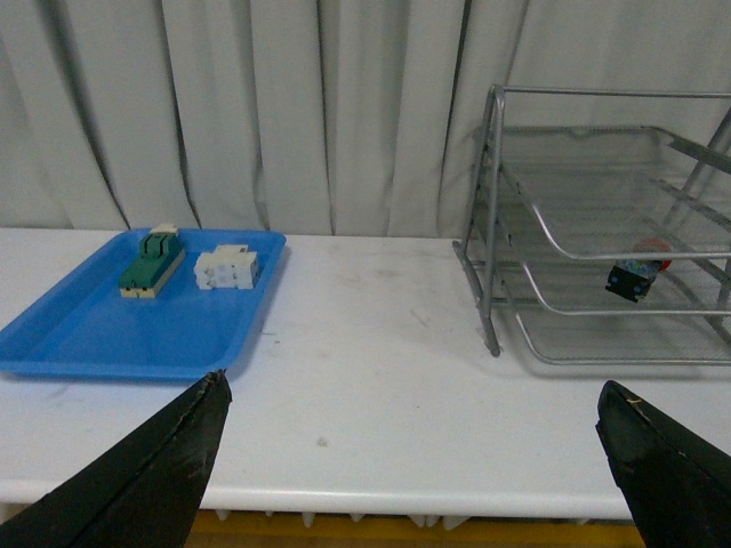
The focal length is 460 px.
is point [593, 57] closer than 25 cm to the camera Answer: nope
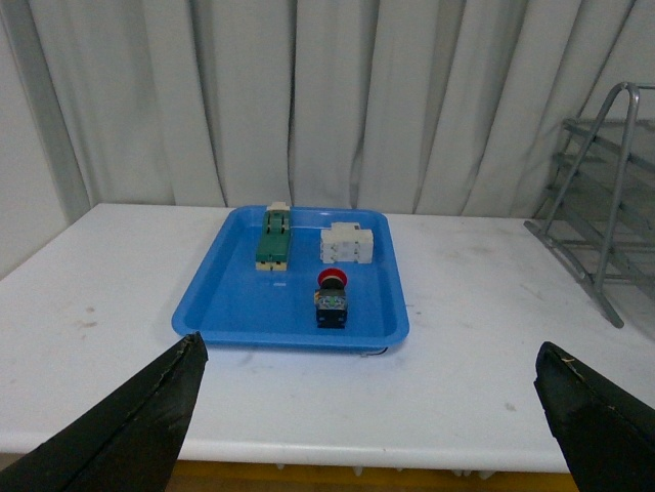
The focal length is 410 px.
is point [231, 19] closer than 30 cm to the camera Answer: nope
